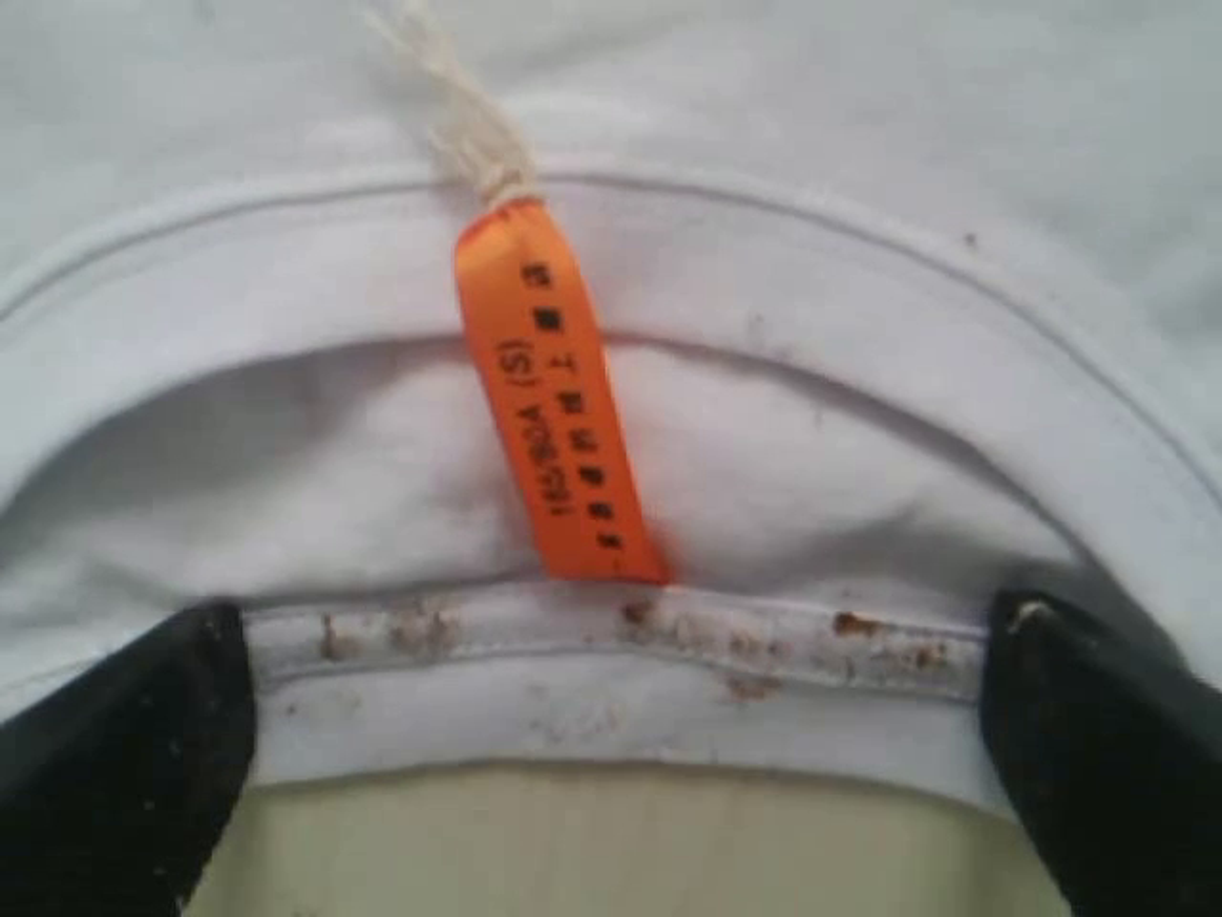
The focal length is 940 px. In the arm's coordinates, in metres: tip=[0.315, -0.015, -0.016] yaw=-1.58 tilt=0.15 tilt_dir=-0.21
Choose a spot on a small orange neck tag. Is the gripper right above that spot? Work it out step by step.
Small orange neck tag: at (527, 316)
Where the gripper would land: (618, 642)
Error right in the image ≈ -0.011 m
Error up in the image ≈ 0.045 m
Image right, in the arm's axes = (cos(yaw), sin(yaw)) = (cos(-1.58), sin(-1.58)) = (-0.009, -1.000)
Image up, in the arm's axes = (-sin(yaw), cos(yaw)) = (1.000, -0.009)
Move = error right × image right + error up × image up = -0.011 × (-0.009, -1.000) + 0.045 × (1.000, -0.009) = (0.045, 0.011) m
New position = tip + move = (0.315, -0.015) + (0.045, 0.011) = (0.360, -0.004) m
Distance to move = √(0.045² + 0.011²) = 0.046 m
Lined up (within 0.02 m)? 0.046 ≥ 0.02, so no
